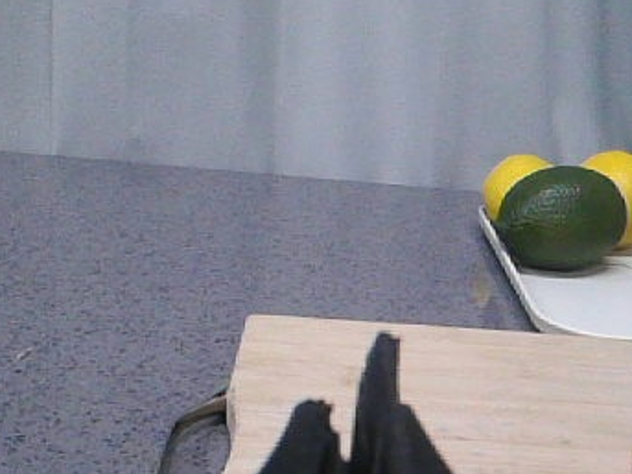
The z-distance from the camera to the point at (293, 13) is 29 inches.
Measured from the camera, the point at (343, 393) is 14 inches away.
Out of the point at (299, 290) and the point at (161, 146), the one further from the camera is the point at (161, 146).
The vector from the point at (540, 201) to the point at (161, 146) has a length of 14 inches.
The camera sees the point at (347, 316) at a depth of 18 inches.
